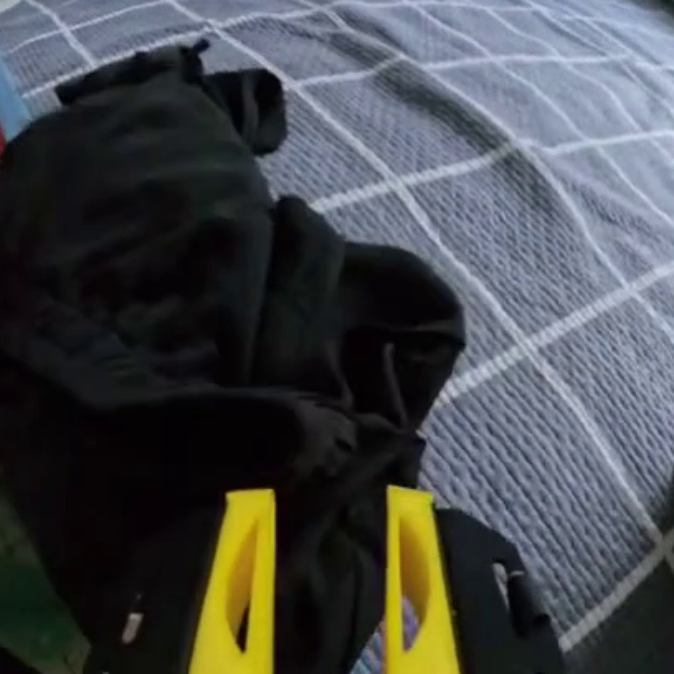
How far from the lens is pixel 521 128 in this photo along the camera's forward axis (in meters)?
0.504

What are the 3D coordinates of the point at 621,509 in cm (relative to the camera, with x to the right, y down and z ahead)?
(20.4, 10.8, 27.5)

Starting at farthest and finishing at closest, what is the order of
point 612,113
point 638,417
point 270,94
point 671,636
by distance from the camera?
point 612,113 > point 270,94 > point 638,417 > point 671,636

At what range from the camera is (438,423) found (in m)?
0.296

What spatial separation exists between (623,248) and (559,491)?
282mm

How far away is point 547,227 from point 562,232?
15 millimetres

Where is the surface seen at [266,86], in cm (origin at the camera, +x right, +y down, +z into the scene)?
(-6.5, -24.1, 42.5)

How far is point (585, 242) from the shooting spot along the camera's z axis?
1.359 feet

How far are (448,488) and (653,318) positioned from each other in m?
0.273

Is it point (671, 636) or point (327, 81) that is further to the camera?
point (327, 81)

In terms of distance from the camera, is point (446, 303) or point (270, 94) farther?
point (270, 94)

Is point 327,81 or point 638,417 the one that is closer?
point 638,417

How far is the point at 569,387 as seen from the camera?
0.322 metres

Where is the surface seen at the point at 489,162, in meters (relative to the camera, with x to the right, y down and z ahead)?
(0.146, -0.181, 0.452)

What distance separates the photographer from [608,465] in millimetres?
292

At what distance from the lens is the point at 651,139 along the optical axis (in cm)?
57.7

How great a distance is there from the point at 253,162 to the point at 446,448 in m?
0.264

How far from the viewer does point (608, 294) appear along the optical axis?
383 millimetres

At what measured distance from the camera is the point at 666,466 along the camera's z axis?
0.295 meters

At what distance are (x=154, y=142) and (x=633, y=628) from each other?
492mm

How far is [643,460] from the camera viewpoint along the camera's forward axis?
297 mm

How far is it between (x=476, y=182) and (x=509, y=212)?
0.043 metres

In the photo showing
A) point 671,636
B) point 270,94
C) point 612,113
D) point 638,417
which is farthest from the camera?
point 612,113
